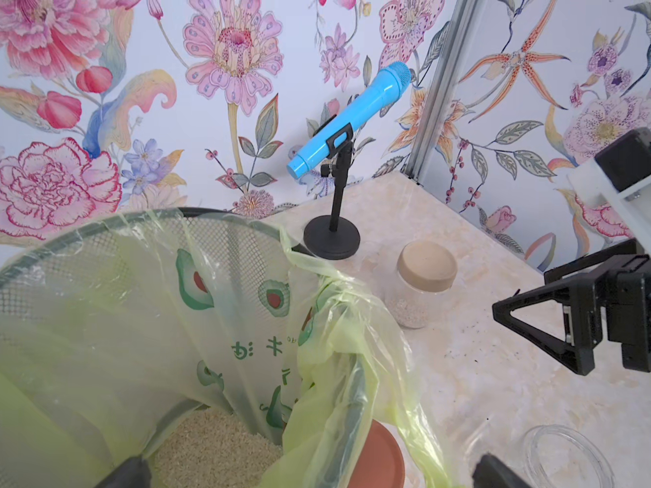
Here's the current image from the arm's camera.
If the rule is 'grab the beige lid at (428, 267) unless it is closer to the camera than the reddish-brown lid at (375, 487)', should the beige lid at (428, 267) be grabbed?
1. yes
2. no
=> 1
Suppose the reddish-brown lid at (375, 487) and the beige lid at (428, 267) traded spots. Would the reddish-brown lid at (375, 487) then be farther from the camera than the beige lid at (428, 267)?
1. no
2. yes
=> 2
Relative to the reddish-brown lid at (375, 487), does the gripper go away from or toward it when sliding slightly right in the camera's view?
1. away from
2. toward
=> 2
